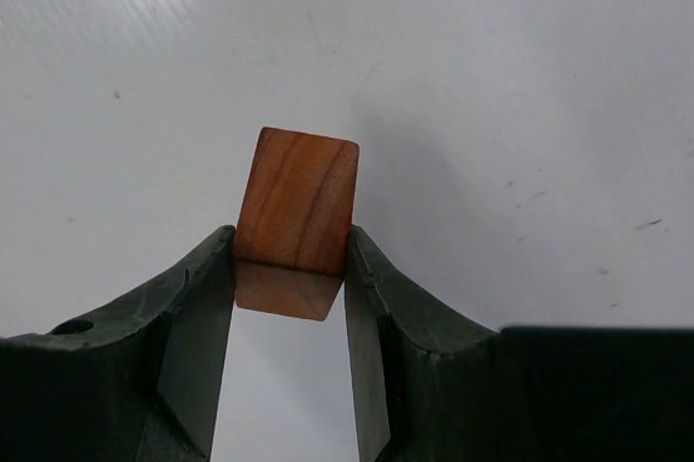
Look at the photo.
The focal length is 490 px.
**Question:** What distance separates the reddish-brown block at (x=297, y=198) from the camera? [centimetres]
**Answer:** Approx. 13.5 centimetres

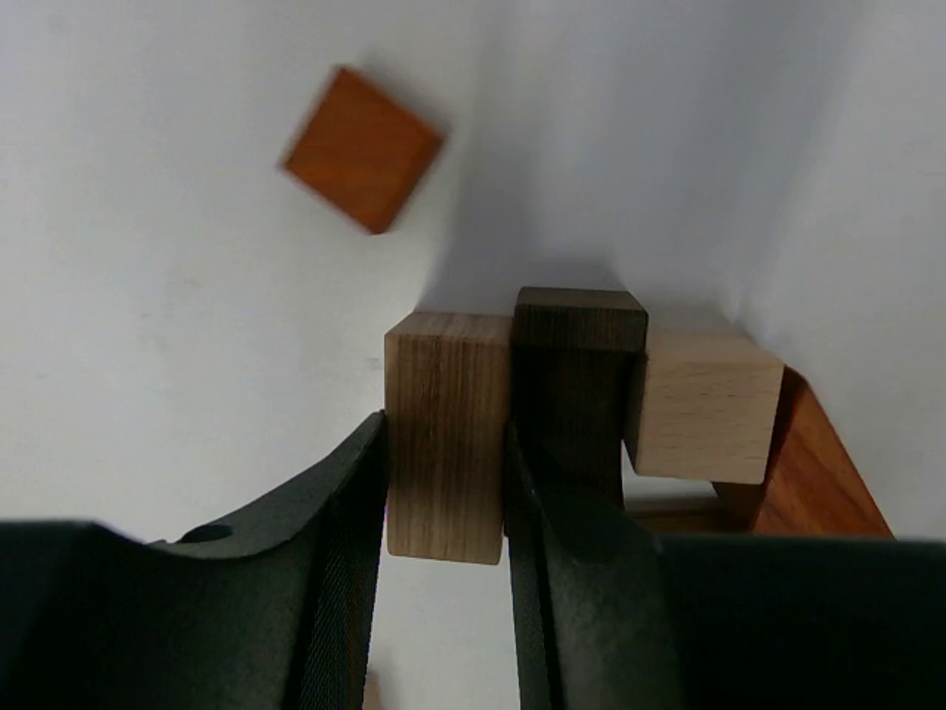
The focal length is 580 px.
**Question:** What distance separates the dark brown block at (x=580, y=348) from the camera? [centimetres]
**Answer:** Approx. 13.4 centimetres

